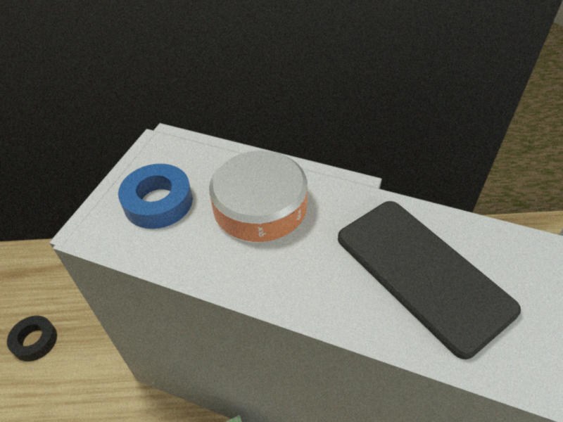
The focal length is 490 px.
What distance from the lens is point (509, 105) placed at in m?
0.967

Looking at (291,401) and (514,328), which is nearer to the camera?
(514,328)

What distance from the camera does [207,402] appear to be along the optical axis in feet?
1.957

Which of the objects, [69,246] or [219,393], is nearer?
[69,246]

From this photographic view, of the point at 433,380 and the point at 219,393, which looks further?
the point at 219,393

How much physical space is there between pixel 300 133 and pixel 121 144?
1.183 feet

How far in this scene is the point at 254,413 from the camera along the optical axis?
55.9 centimetres

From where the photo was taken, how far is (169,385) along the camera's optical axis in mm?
604

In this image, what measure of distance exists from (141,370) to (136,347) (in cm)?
7.5

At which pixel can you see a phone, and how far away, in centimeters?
[430, 278], 38.4 centimeters

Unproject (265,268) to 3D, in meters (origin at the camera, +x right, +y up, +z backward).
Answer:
(-0.013, -0.047, -0.404)

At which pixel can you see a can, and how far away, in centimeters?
[259,196], 40.8 centimeters

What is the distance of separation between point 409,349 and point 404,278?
57 mm

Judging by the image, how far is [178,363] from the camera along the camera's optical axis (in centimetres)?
52.6

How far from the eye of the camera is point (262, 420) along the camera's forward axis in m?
0.566

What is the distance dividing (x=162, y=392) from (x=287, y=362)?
0.291m

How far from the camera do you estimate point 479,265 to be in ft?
1.317

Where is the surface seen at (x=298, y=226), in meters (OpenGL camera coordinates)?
(0.015, -0.014, -0.432)

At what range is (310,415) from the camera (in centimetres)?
49.1
